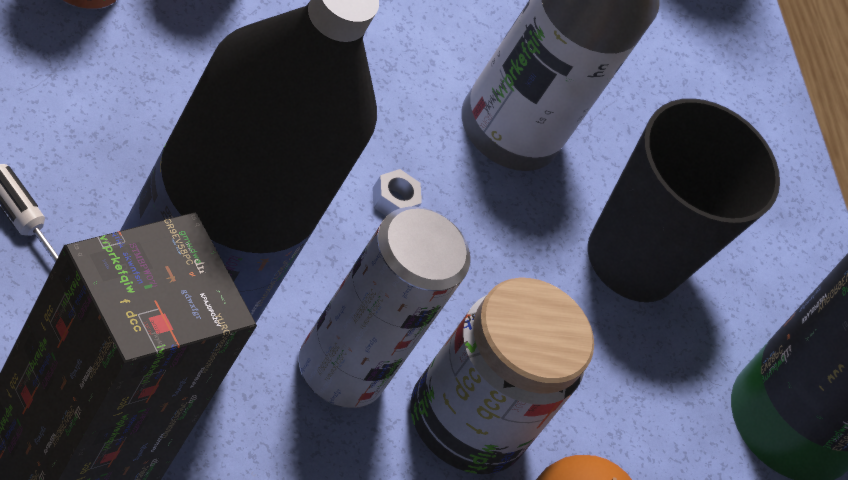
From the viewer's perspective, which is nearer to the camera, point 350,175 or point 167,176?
point 167,176

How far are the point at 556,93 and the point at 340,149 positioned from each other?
1.077ft

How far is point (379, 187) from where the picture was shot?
5.357ft

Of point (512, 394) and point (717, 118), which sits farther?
point (717, 118)

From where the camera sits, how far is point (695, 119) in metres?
1.642

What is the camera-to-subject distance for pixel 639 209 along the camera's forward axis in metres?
1.611

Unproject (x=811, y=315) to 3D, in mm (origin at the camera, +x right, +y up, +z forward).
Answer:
(223, -43, 1580)

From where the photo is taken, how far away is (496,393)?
1.488 m

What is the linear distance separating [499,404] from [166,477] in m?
0.184

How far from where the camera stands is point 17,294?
1507 millimetres

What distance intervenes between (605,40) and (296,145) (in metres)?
0.329

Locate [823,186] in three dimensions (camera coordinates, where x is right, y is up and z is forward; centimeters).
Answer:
(26.0, 3.5, 179.0)

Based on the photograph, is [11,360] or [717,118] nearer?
[11,360]

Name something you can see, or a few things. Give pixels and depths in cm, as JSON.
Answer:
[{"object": "can", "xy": [384, 306], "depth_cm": 146.6}, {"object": "screwdriver", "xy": [22, 208], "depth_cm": 151.9}]

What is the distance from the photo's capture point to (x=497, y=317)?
1.488 metres

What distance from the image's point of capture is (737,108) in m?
1.800

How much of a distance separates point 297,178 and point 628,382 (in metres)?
0.371

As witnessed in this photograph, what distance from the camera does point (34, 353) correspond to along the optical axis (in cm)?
135.4
